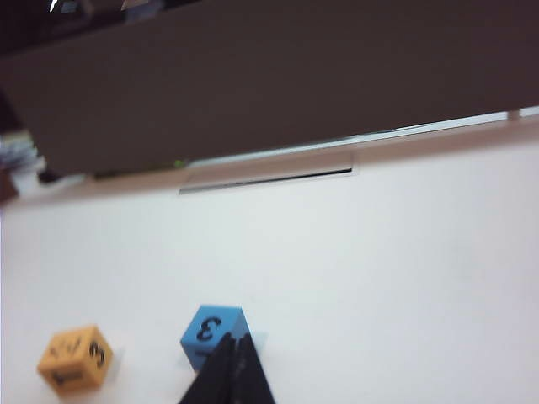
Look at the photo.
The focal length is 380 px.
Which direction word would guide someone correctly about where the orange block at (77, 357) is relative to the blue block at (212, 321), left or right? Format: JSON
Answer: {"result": "left"}
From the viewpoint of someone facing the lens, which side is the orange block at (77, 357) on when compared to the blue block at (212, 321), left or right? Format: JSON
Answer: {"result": "right"}
